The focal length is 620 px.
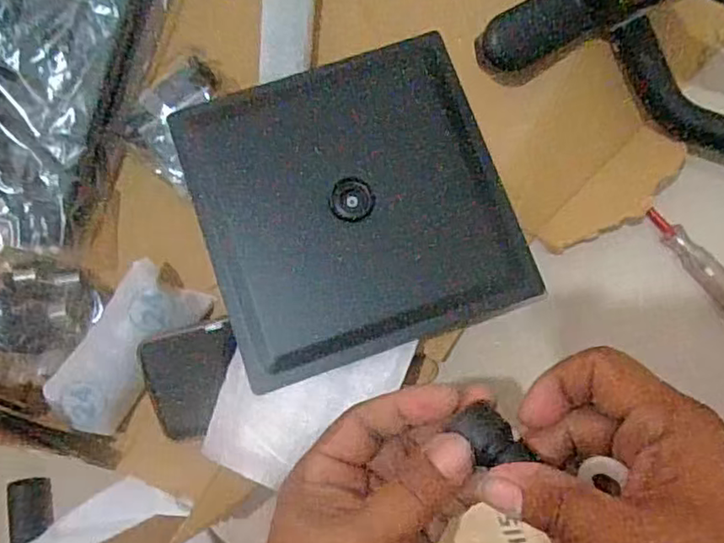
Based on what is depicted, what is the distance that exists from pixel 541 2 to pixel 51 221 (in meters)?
0.346

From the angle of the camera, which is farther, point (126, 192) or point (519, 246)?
point (126, 192)

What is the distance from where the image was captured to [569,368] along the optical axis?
26.4 centimetres

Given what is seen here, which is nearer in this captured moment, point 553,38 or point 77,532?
point 553,38

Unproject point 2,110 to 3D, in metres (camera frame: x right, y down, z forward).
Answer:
(-0.240, -0.108, 0.414)

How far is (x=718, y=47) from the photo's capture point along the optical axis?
0.412m

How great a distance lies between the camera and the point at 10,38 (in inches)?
16.19

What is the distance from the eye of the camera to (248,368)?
1.256ft

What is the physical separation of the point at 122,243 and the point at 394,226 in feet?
0.686

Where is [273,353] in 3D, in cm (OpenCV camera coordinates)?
(-5.5, 5.1, 38.4)

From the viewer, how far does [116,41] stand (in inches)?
16.97

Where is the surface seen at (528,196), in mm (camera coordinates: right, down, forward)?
(111, -50, 414)

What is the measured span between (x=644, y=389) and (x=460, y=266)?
6.91 inches

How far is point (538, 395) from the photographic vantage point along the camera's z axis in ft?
0.885

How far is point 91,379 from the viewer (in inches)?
16.49

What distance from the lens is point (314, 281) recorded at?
1.307 ft

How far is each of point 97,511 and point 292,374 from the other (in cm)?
18.8

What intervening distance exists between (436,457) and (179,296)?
0.801 ft

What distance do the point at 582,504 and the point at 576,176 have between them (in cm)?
24.3

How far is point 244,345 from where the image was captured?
385mm

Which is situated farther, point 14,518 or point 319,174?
point 14,518
